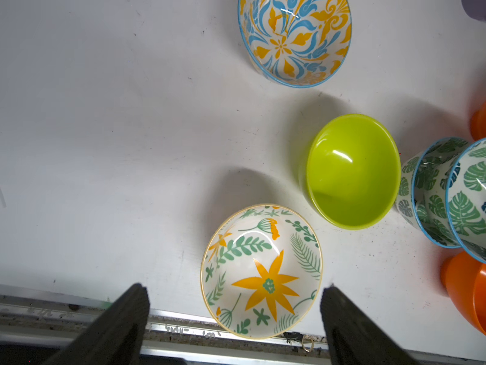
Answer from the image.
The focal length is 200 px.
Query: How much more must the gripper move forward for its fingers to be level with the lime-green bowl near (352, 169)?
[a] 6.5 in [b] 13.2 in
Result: a
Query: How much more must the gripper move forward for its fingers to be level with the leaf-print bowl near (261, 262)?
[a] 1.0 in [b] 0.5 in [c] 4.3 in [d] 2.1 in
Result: c
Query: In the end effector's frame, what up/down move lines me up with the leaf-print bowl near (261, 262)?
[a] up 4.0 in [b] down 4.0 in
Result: b
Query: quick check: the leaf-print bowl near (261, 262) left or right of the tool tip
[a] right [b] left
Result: a
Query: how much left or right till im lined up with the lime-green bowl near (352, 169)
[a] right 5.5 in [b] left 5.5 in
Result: a
